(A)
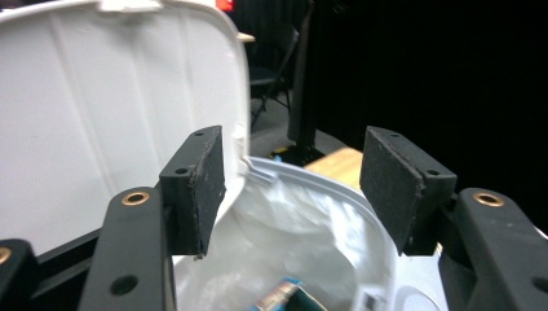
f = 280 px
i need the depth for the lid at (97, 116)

12.6cm.

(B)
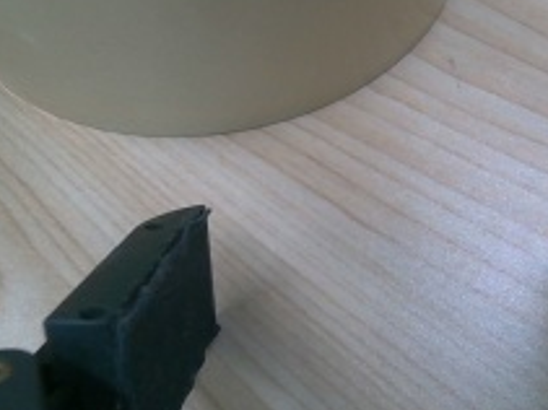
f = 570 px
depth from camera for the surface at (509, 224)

10.8cm.

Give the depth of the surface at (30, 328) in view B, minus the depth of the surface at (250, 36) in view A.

-157.8cm.

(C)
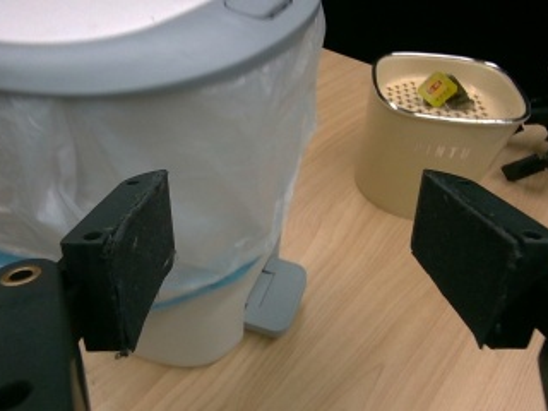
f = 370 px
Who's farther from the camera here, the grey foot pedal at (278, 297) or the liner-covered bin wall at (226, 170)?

The grey foot pedal.

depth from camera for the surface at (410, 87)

41.9cm.

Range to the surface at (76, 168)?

13.7cm.

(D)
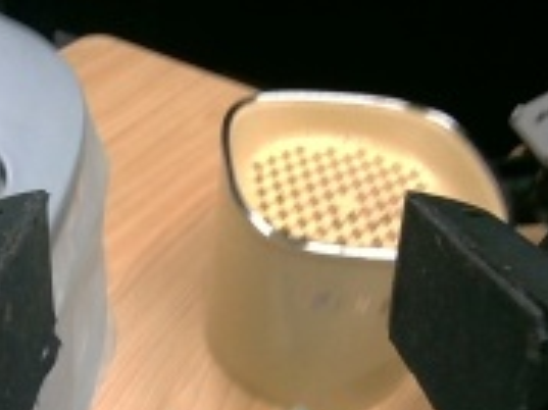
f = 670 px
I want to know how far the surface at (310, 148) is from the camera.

41.2cm.

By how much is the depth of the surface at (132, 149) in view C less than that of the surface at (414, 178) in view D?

27.3cm.

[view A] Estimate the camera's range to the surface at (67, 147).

11.8cm.

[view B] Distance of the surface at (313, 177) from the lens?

12.0cm.

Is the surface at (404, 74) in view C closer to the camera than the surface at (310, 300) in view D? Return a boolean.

False

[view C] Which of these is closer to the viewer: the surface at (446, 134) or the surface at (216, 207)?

The surface at (216, 207).

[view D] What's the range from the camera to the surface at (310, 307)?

32.8cm.

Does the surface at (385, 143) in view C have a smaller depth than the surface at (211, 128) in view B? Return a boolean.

False

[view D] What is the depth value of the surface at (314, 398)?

37.3cm.

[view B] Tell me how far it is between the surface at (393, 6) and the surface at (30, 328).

9.5cm.

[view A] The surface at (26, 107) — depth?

10.1cm.

